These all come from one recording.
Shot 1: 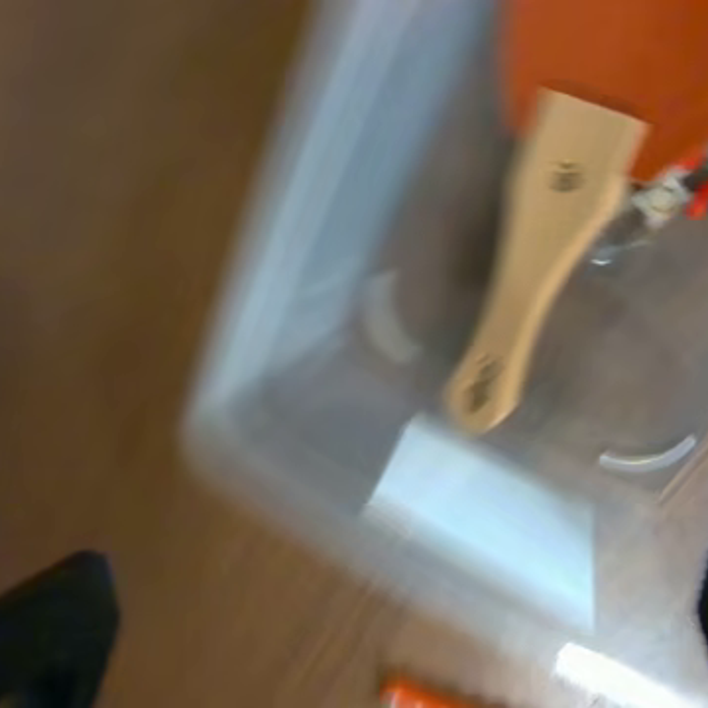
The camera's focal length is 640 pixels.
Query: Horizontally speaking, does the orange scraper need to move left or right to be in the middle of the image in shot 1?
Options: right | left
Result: left
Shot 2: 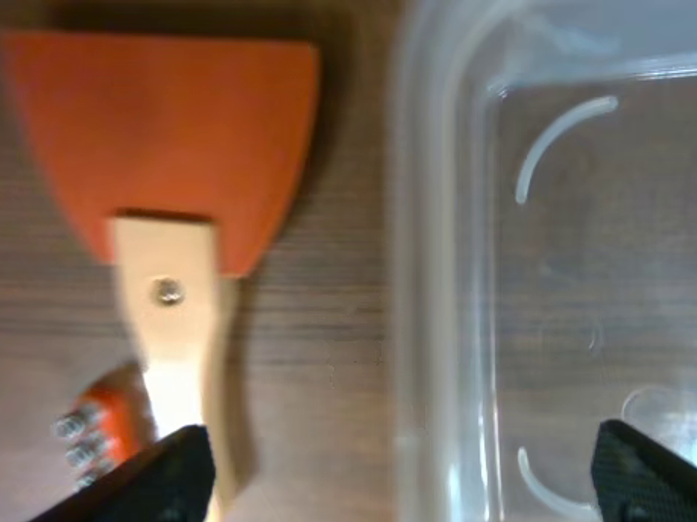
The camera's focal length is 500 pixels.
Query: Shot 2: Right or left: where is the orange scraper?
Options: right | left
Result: left
